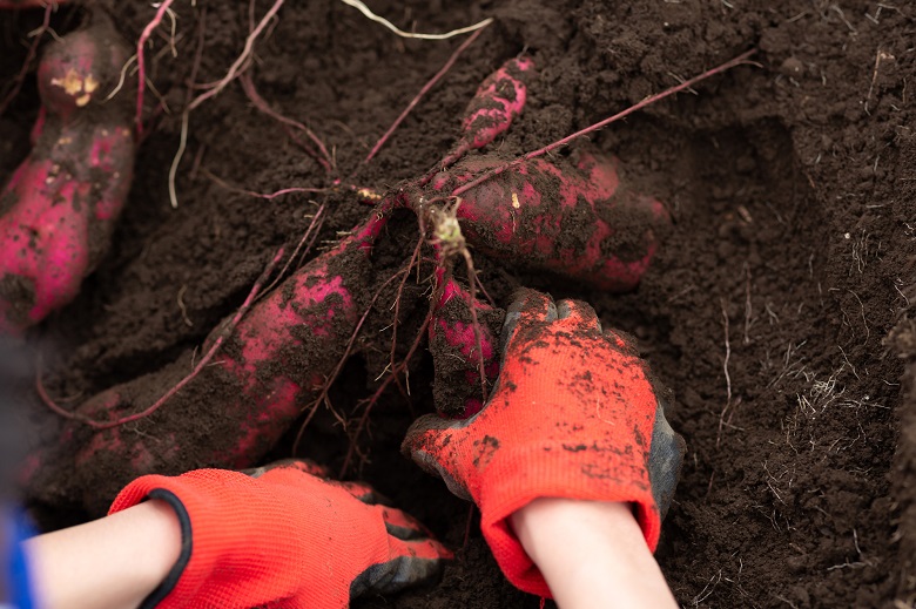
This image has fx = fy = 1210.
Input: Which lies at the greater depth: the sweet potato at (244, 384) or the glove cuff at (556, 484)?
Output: sweet potato
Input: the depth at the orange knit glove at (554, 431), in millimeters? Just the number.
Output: 595
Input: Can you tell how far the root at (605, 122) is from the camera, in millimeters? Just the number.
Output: 687
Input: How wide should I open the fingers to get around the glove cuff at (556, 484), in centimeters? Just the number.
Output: 8.3
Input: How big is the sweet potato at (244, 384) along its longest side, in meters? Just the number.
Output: 0.255
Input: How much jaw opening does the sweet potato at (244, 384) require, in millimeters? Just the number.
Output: 70
